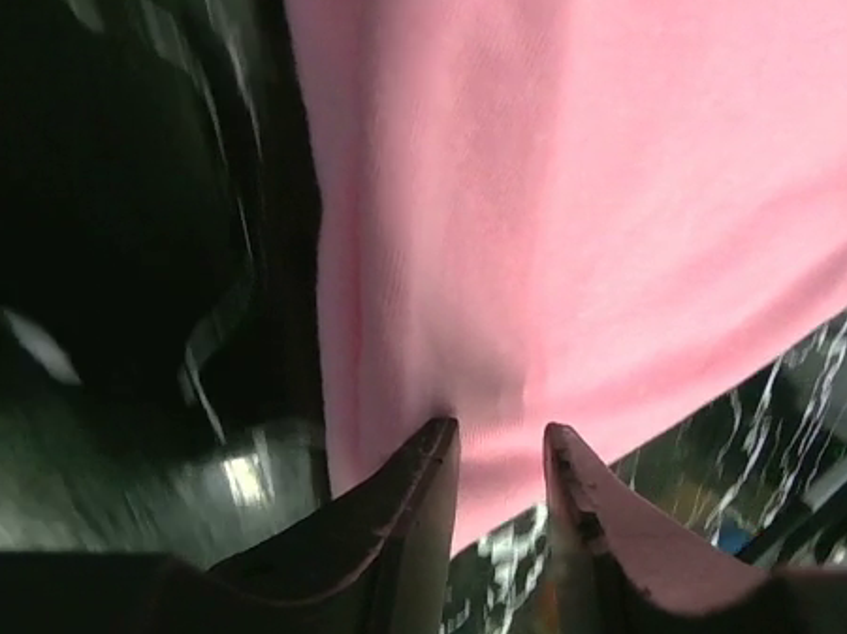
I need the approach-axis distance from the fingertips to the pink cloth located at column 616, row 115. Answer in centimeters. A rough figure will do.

about 3 cm

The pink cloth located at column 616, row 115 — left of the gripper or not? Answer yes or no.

no

